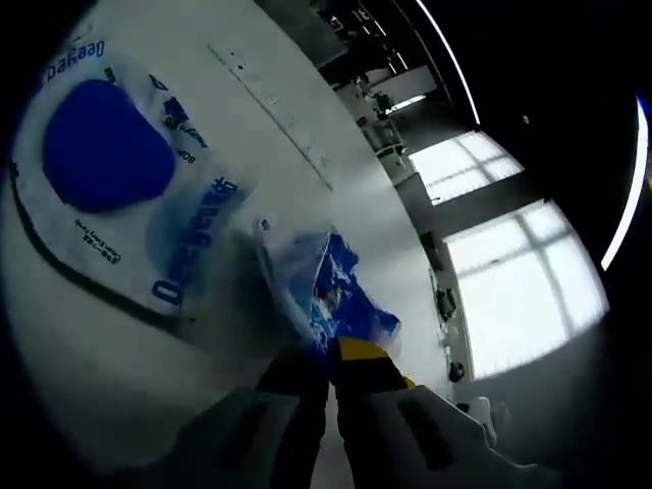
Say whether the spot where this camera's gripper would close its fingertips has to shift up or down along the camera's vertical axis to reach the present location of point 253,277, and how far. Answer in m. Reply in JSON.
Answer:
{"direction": "up", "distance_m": 0.026}

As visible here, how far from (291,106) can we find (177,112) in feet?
0.77

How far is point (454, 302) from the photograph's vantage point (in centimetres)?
124.6

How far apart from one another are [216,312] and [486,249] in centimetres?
270.5

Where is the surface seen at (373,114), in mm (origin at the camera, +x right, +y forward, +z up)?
(579, 2635, 1810)

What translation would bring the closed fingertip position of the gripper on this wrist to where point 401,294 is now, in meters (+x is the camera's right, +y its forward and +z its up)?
(0.162, 0.343, -0.071)

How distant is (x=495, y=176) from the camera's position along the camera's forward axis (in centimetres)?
245.7

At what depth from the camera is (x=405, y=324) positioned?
429 millimetres

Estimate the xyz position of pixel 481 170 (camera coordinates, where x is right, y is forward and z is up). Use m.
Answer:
(2.366, 2.689, 1.139)

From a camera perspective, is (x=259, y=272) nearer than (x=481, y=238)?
Yes

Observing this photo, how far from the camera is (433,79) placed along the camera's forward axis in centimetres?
374.9

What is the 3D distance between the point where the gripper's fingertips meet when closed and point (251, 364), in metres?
0.06

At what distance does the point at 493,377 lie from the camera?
1.23 meters

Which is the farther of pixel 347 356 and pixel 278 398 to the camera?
pixel 347 356

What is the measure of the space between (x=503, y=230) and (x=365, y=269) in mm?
2656

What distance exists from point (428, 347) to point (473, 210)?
2.52 metres

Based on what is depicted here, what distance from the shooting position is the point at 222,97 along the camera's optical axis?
0.16 metres

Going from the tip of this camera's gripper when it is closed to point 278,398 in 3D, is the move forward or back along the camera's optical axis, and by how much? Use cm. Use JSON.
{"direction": "back", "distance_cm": 6.6}

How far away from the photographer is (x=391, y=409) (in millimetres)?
50

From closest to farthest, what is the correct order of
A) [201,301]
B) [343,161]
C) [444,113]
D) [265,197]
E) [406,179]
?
[201,301]
[265,197]
[343,161]
[406,179]
[444,113]

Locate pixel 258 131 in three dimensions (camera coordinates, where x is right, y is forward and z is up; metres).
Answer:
(-0.080, 0.200, 0.119)

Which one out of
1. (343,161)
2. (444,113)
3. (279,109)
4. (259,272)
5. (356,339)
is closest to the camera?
(356,339)

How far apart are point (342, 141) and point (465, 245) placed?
95.09 inches

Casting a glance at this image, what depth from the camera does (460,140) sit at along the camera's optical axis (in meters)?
3.34

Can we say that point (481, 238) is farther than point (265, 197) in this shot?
Yes

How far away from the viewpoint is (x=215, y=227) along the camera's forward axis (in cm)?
9.8

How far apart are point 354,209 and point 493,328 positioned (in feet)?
7.05
